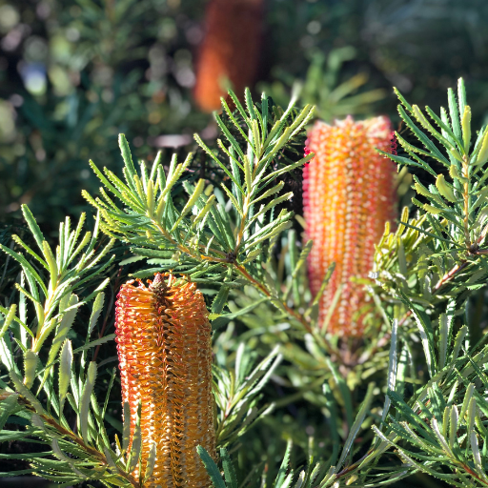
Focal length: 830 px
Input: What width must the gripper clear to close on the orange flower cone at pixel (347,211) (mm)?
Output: 66 mm
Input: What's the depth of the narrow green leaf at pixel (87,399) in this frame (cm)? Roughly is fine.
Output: 43 cm
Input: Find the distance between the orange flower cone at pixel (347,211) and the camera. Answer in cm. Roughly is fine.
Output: 61 cm
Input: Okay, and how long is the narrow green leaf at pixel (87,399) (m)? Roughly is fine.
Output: 0.04 m
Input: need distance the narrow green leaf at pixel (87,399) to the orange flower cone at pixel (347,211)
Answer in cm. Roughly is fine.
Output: 26 cm
